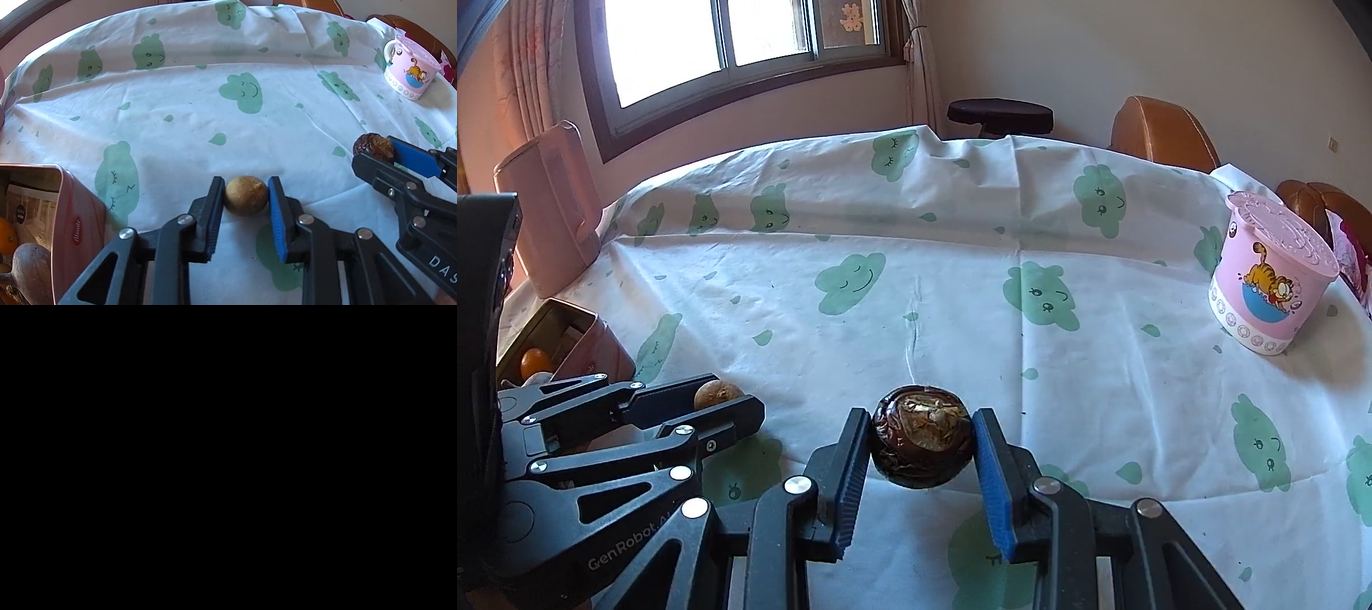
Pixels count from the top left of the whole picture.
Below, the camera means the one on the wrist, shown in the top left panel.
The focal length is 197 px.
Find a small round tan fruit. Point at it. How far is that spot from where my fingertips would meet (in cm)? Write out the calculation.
Where the fingertips would meet: pixel (245, 184), depth ≈ 13.1 cm
Small round tan fruit: pixel (246, 195), depth ≈ 10.4 cm
Ahead = object depth − fingertip depth = 10.4 − 13.1 = -2.7 cm
Right of the fingertips ≈ 0.0 cm
Down from the fingertips ≈ -0.1 cm
Total distance = √(ahead² + right² + down²) = √((-2.7)² + 0.0² + (-0.1)²) = 2.7 cm
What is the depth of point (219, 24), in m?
0.23
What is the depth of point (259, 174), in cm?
13.9
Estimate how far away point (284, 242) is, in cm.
6.9
